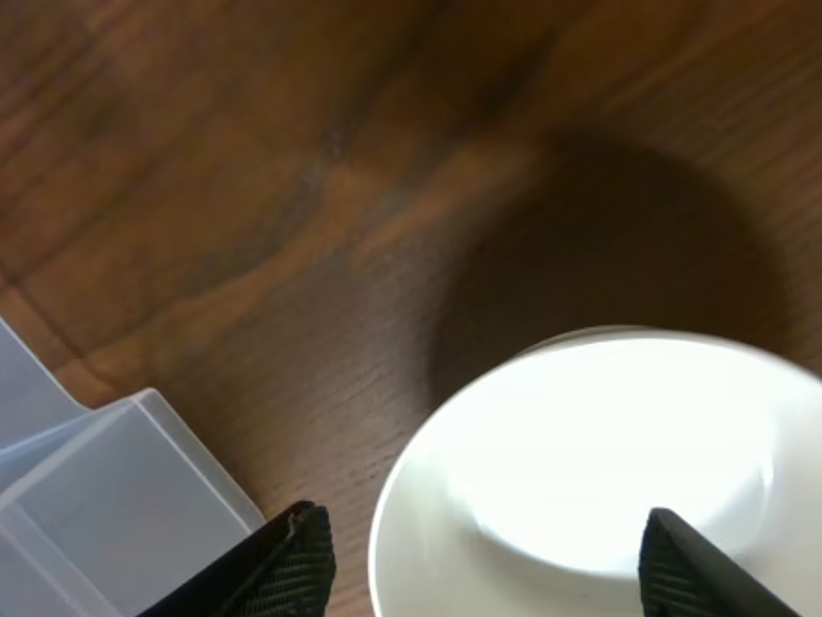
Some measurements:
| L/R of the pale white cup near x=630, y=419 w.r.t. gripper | right |
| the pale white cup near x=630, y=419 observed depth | 0.169 meters |
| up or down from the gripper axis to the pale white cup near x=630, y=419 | down |
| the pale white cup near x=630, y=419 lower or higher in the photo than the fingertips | higher |
